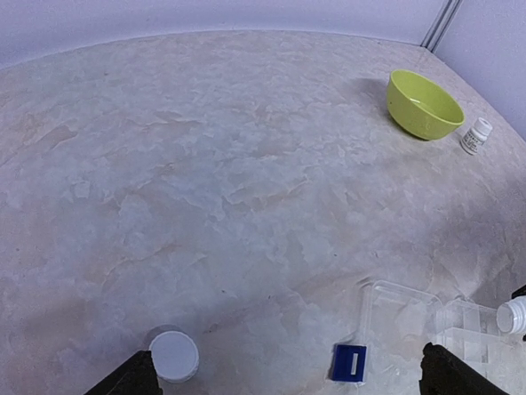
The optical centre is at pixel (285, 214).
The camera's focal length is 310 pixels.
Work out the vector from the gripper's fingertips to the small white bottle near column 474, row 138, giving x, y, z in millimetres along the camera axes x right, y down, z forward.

(265, -157, 283)

